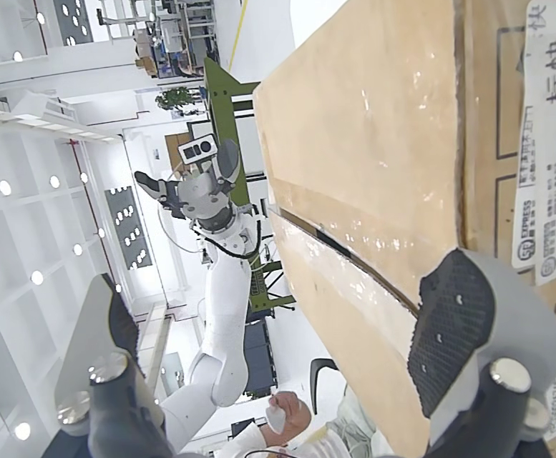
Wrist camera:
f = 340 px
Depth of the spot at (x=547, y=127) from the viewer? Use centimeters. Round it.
9

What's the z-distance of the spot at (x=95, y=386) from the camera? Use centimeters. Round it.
7

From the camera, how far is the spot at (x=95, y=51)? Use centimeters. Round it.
541

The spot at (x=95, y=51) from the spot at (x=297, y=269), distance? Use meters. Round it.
6.41

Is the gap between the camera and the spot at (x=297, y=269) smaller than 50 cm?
yes

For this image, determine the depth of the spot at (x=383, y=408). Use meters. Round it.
0.19

